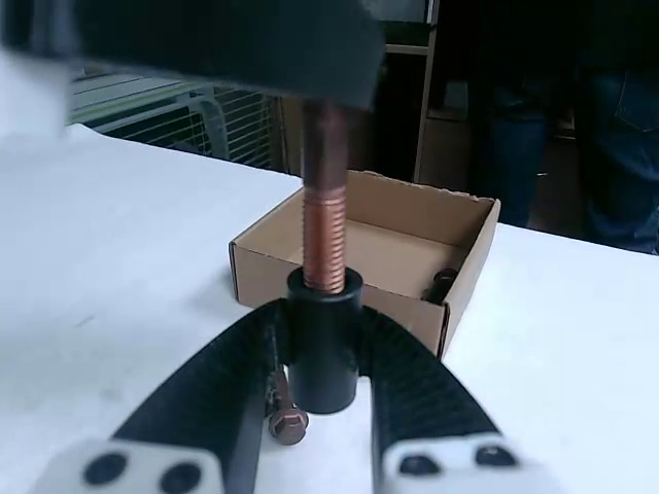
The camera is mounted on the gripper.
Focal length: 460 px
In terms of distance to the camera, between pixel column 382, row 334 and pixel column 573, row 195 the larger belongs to pixel column 573, row 195.
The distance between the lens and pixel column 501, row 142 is 910 millimetres.
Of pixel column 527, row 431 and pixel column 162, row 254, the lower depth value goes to pixel column 527, row 431.
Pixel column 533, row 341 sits 314 millimetres from the camera.
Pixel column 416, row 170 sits 1220 millimetres from the camera.
